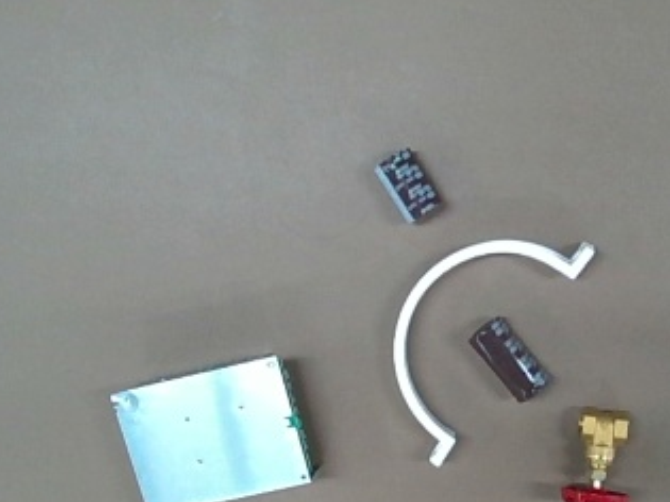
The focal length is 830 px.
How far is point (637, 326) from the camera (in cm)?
62.2
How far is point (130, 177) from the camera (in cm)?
61.6
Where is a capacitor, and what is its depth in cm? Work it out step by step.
Pixel: (411, 183)
Edges: (389, 154), (429, 217)
Apparent size = √((429 − 389)² + (217 − 154)²) = 75 px
Actual size ≈ 5.2 cm
Distance = focal length × actual size ÷ apparent size = 830 × 5.2 ÷ 75 = 57.5 cm
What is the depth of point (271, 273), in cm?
62.5
